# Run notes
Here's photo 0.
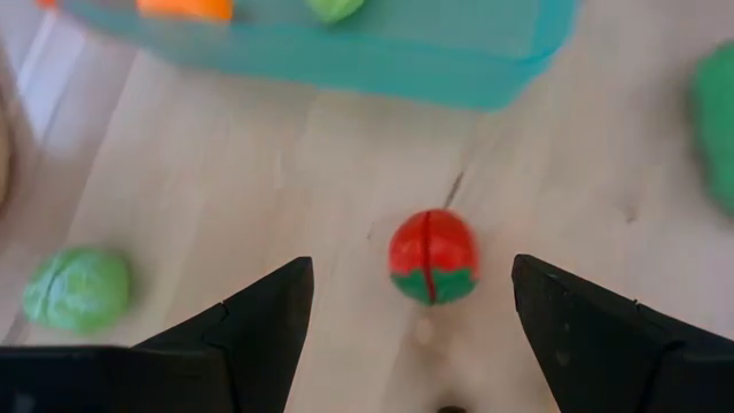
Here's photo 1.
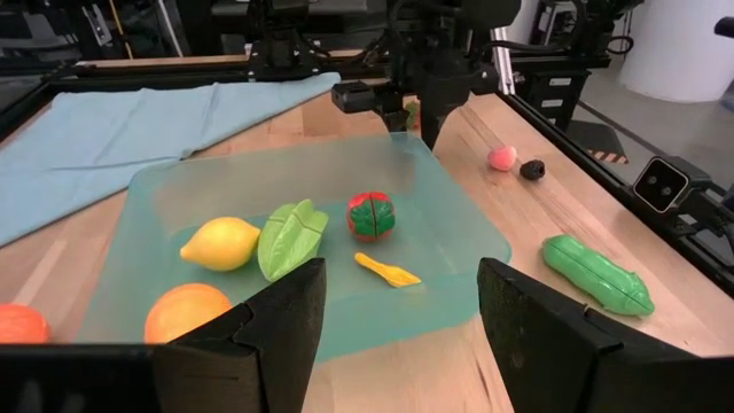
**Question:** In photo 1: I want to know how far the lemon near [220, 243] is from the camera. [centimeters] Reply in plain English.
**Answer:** 28.8 centimeters, roughly.

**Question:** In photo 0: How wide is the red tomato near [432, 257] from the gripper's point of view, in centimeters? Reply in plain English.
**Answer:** That'd be about 3.9 centimeters.

